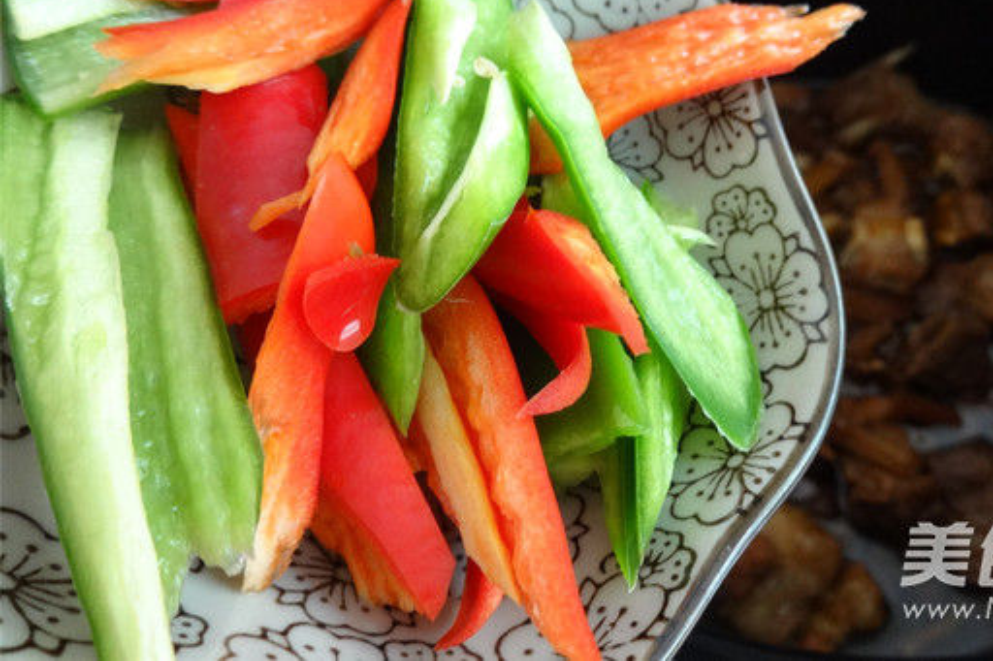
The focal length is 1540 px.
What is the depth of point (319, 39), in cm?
25.2
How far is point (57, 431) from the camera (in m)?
0.221
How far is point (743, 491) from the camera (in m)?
0.241
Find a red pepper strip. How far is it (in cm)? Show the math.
Location: (297, 375)
Edge pixels: (262, 588), (336, 157)
Size in the image = sqrt((336 - 262)^2 + (588 - 157)^2) = 437 px
True size: about 6.5 cm
Distance = focal length * true size / size in the image = 1540 * 6.5 / 437 = 22.9 cm
